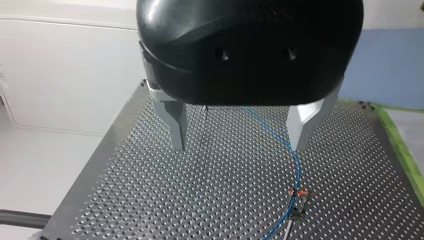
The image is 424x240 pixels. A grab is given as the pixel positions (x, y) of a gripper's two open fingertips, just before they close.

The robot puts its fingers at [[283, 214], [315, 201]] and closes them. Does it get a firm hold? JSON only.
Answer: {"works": true}

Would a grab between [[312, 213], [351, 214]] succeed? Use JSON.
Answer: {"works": false, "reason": "misses"}

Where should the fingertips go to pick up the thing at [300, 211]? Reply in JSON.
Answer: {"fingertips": [[284, 204], [309, 203]]}

